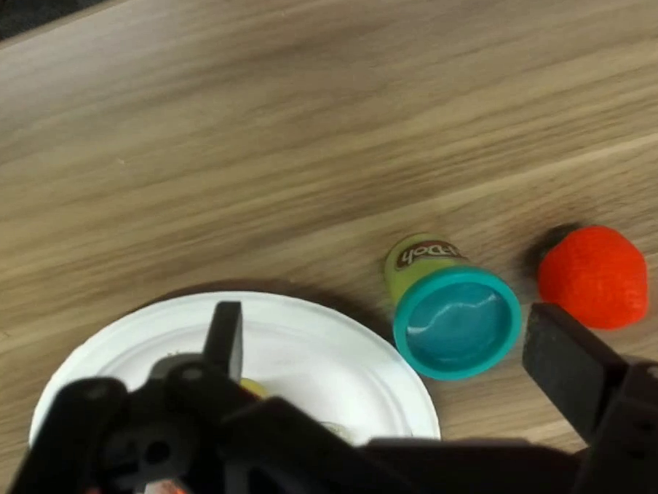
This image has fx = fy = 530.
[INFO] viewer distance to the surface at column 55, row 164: 8.9 in
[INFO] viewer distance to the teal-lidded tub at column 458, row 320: 8.8 in
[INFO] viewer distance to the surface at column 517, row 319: 8.7 in
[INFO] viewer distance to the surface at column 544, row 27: 9.0 in
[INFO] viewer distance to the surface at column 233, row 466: 3.7 in
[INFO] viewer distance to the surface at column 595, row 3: 8.9 in
